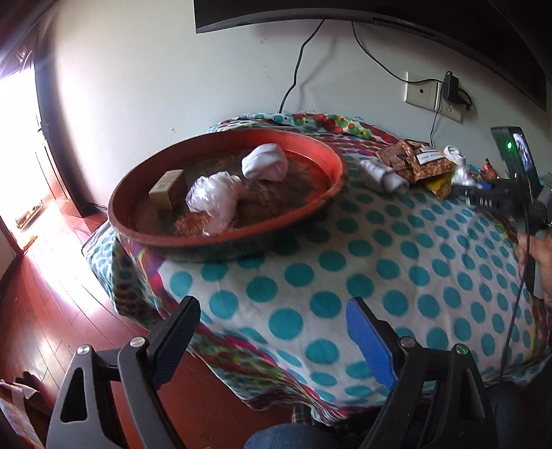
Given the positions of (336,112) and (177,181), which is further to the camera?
(336,112)

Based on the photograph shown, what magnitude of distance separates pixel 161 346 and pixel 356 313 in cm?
9.0

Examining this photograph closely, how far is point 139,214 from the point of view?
9.94 inches

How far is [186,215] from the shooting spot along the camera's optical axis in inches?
9.59

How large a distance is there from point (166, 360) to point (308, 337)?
0.340ft

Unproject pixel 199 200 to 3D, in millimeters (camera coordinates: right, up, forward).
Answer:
(-75, 40, 205)

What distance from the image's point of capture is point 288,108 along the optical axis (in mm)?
500

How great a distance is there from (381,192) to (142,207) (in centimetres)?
34.5

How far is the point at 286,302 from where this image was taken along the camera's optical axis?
160 millimetres

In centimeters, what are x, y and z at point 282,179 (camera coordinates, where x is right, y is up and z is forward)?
(1.3, 8.2, 28.2)

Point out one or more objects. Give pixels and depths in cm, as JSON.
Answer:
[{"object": "crumpled plastic bag", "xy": [214, 199], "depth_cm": 20.3}, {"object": "rolled white sock", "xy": [266, 166], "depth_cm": 25.7}, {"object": "blanket", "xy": [380, 269], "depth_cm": 17.6}, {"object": "red round basin", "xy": [311, 152], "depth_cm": 33.6}, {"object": "small tan box", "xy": [167, 188], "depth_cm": 23.6}]

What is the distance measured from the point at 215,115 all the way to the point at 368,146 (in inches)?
18.44

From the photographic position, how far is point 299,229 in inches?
8.28

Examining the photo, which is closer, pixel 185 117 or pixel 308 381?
pixel 308 381

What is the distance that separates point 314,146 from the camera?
1.064ft

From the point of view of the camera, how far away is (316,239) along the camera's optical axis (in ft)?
0.68

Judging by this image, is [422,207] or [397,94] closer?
[422,207]

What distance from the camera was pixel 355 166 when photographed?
0.33 metres
